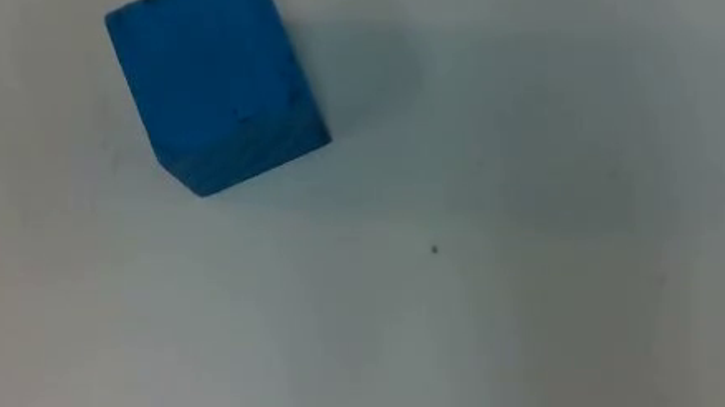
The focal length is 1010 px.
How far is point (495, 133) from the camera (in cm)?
33.7
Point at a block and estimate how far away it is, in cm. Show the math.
Pixel: (216, 75)
Edge pixels: (139, 113), (294, 46)
Size in the image = sqrt((294 - 139)^2 + (113 - 46)^2) = 169 px
Real size: about 4.9 cm
Depth = focal length * real size / size in the image = 1010 * 4.9 / 169 = 29.3 cm
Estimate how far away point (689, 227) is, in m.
0.326
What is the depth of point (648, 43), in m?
0.339
